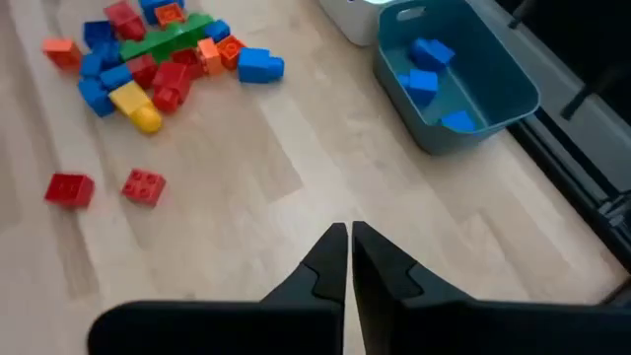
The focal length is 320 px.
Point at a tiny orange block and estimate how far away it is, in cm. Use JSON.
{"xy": [231, 45], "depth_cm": 42.7}
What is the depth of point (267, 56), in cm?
42.0
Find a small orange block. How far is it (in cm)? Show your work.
Location: (60, 48)
Endpoints: (62, 38), (62, 69)
Span in the image = 69 - 38 = 31 px
True span ≈ 3.7 cm
Depth = focal length × true span / span in the image = 320 × 3.7 / 31 = 38.2 cm
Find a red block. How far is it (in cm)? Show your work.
Location: (71, 187)
Endpoints: (68, 206), (70, 175)
Span in the image = √((70 - 68)² + (206 - 175)²) = 31 px
True span ≈ 3.4 cm
Depth = focal length × true span / span in the image = 320 × 3.4 / 31 = 35.1 cm
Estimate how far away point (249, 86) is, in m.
0.43
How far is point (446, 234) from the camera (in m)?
0.38
